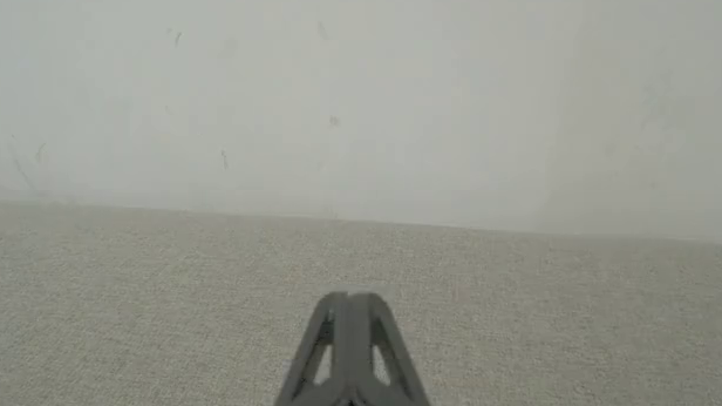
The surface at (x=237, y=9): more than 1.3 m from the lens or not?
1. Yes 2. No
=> 2
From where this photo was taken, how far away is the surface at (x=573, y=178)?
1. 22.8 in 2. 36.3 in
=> 1
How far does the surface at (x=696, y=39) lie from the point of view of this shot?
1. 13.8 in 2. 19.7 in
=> 2
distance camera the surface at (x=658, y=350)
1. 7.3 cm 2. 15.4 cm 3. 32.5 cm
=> 3
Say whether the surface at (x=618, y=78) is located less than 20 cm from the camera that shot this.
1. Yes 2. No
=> 2
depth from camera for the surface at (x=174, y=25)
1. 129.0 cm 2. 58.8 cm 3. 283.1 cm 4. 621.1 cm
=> 2
